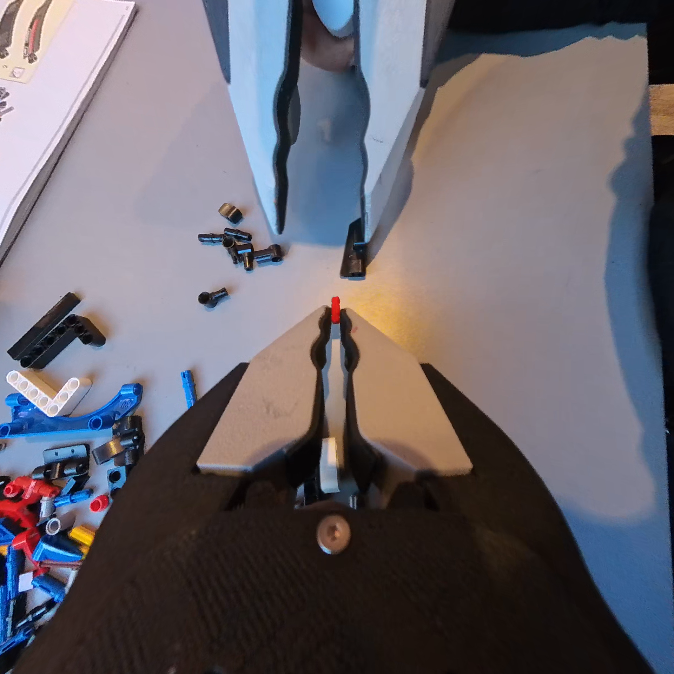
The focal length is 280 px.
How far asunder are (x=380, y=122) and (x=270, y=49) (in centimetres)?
5.2

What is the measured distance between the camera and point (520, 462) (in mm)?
65

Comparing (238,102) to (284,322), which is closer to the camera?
(238,102)

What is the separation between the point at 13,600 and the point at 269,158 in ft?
0.807

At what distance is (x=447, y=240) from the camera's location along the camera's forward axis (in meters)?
0.168

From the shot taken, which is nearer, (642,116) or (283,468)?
(283,468)

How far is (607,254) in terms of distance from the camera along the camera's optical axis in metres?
0.160

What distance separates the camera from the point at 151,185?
18.6cm

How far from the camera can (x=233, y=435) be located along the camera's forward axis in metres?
0.072

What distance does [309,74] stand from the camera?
198 mm

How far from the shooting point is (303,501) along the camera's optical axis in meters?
0.142

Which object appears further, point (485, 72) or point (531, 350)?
point (485, 72)

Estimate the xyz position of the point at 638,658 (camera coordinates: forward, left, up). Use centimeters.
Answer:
(4.1, -4.3, -4.6)

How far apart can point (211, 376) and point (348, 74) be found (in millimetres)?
222

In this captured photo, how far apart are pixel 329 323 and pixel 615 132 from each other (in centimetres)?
21.9

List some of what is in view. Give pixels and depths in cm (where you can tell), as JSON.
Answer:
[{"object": "small red pin", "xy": [335, 309]}, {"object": "black connector", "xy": [354, 255], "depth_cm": 16.4}, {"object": "grey table", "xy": [510, 255], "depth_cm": 16.4}]

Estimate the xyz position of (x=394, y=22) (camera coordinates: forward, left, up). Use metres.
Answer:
(0.105, -0.021, 0.117)

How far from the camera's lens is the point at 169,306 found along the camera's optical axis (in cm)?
16.9
